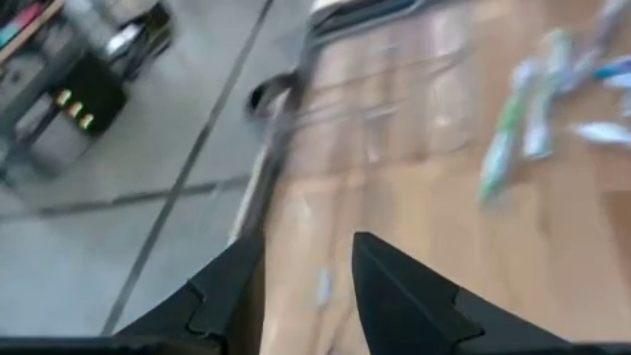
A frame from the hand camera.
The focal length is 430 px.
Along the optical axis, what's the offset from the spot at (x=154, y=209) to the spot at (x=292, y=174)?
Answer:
around -6.1 ft
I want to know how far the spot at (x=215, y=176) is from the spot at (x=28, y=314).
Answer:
around 4.3 ft
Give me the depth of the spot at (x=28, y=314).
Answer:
around 7.3 ft
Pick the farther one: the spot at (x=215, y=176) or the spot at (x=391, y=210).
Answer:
the spot at (x=215, y=176)
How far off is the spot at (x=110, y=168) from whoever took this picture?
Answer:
around 9.8 ft
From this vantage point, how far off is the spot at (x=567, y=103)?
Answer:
around 1.4 ft
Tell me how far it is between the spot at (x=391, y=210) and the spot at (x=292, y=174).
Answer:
around 0.5 ft
